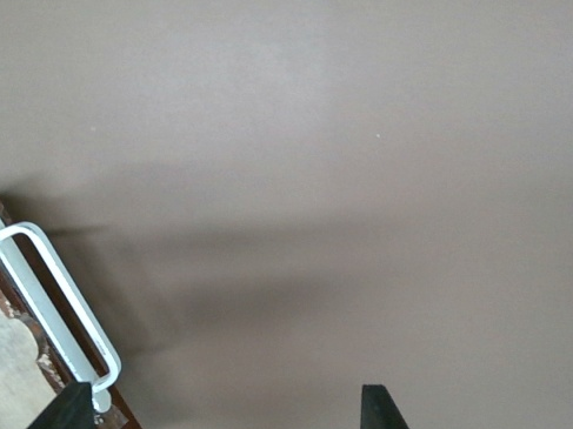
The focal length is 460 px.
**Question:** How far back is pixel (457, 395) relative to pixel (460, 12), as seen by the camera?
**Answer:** 0.096 m.

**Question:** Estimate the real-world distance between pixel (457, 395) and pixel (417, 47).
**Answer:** 0.453 m.

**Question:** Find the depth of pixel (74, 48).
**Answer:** 0.497 m.

